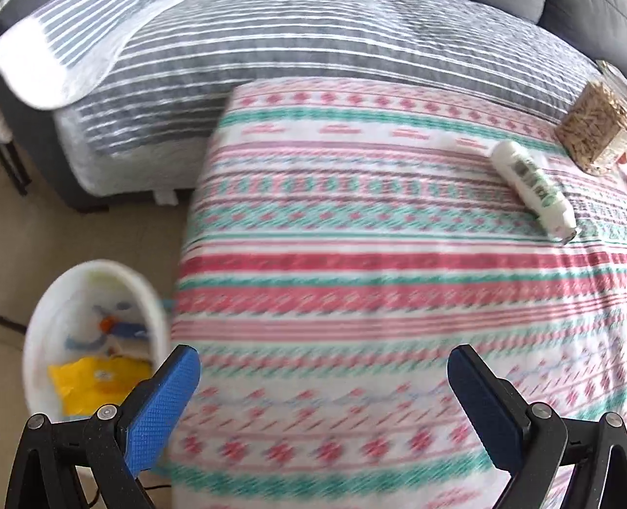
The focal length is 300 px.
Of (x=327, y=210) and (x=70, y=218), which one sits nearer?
(x=327, y=210)

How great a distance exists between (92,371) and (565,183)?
54.4 cm

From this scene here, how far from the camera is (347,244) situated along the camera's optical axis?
0.212 metres

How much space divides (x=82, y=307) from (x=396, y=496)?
329 mm

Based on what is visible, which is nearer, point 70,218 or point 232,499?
point 232,499

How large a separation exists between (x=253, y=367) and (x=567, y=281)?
27.6 cm

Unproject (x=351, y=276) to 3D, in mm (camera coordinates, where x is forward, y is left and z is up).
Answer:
(201, -26, -15)

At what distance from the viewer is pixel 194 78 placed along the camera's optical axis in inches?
12.50

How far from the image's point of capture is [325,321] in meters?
0.186

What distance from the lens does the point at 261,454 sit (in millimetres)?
146

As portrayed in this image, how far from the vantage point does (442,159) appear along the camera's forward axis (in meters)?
0.256

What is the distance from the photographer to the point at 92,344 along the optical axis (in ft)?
0.893

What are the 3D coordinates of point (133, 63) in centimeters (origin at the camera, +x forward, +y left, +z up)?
(29.3, 25.2, 26.5)

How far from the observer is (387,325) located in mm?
186

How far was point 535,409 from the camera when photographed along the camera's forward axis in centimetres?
5.8

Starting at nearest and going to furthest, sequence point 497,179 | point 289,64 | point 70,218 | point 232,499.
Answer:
point 232,499 < point 497,179 < point 289,64 < point 70,218

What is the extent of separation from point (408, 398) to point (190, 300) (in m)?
0.159

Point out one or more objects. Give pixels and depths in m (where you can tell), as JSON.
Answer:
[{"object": "white trash bin", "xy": [38, 328]}, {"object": "yellow wrapper", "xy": [92, 379], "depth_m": 0.200}, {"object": "striped cover", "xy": [286, 56], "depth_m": 0.304}, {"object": "white bottle", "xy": [532, 190], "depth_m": 0.213}]
